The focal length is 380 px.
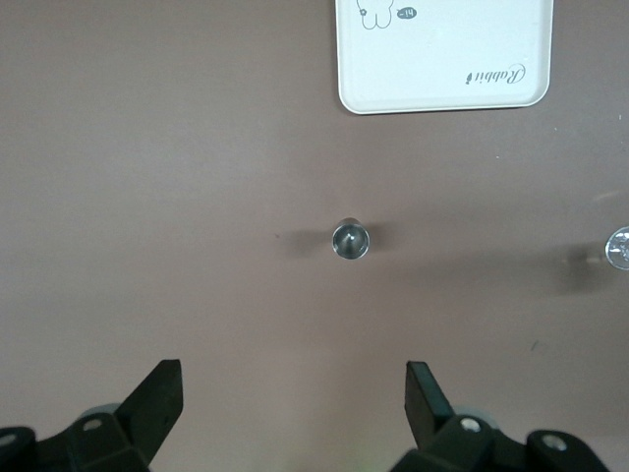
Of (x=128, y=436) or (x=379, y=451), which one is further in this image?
(x=379, y=451)

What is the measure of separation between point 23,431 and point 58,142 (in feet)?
2.04

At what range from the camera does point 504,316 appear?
621 millimetres

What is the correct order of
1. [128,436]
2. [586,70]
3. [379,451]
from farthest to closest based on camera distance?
[379,451], [586,70], [128,436]

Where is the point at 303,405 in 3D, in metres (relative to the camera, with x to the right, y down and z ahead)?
(-0.025, 0.283, 0.650)

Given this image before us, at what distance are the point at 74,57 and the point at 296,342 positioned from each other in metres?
0.56

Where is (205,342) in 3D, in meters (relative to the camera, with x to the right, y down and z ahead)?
(-0.187, 0.171, 0.636)

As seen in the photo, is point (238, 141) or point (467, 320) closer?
point (238, 141)

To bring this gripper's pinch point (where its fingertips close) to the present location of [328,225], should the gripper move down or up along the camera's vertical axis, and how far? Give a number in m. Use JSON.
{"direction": "up", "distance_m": 0.085}

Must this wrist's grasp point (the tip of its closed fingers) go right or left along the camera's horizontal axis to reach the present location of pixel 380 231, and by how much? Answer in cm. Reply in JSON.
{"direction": "right", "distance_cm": 11.0}

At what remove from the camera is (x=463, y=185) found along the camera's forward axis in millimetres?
589

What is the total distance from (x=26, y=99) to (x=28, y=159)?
3.56 inches

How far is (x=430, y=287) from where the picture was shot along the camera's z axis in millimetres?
615

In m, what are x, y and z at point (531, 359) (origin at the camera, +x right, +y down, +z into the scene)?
(0.357, 0.199, 0.631)

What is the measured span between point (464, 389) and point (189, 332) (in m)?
0.47

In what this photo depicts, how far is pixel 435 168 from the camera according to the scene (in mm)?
586

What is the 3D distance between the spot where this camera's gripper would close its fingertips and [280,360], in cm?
49.7

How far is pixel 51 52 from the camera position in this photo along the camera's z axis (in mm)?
569

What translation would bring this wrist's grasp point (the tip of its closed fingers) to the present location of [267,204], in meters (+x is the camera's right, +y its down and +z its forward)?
(-0.068, -0.119, 0.435)

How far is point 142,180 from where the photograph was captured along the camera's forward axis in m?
0.60

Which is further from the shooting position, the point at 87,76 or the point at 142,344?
the point at 142,344

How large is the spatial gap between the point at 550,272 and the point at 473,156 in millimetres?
228

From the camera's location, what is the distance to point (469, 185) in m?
0.59

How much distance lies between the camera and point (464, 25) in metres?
0.55

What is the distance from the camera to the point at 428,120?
575 mm

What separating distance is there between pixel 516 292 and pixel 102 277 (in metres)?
0.68

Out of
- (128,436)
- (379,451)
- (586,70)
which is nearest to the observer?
(128,436)
